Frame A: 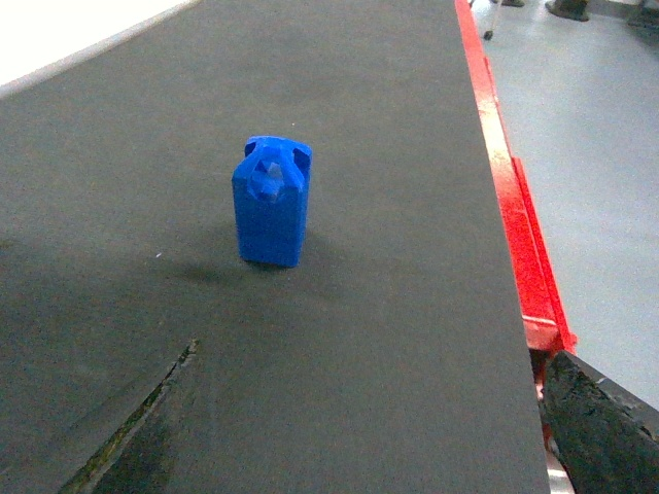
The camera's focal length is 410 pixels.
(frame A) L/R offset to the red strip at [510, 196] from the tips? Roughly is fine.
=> right by 0.16 meters
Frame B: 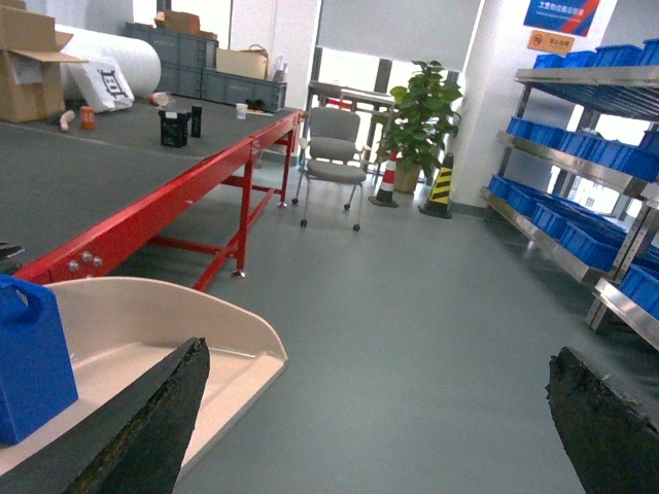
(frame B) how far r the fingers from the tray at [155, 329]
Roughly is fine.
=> 0.28 meters
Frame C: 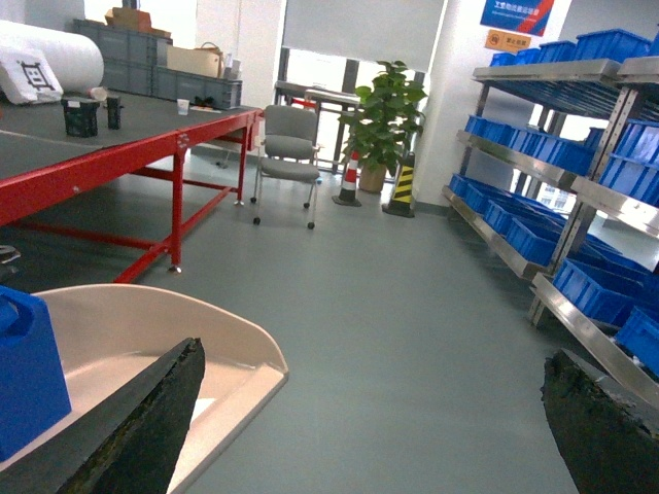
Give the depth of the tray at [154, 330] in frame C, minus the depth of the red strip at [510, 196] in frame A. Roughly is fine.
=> -0.09 meters
